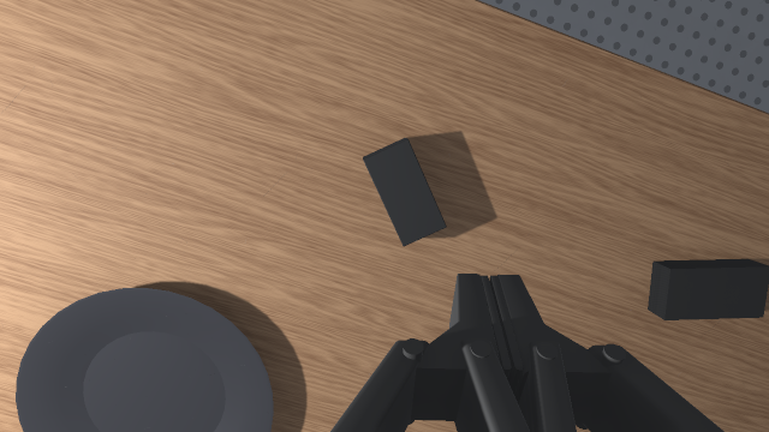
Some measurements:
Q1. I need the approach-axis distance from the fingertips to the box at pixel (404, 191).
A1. around 9.7 in

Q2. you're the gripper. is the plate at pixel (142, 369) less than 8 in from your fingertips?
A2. no

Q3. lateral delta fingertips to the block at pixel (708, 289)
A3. right: 11.1 in

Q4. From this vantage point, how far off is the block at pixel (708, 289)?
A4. around 17.4 in

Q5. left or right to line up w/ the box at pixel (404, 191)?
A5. left

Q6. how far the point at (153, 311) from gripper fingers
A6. around 15.5 in

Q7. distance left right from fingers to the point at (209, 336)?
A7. left: 7.8 in

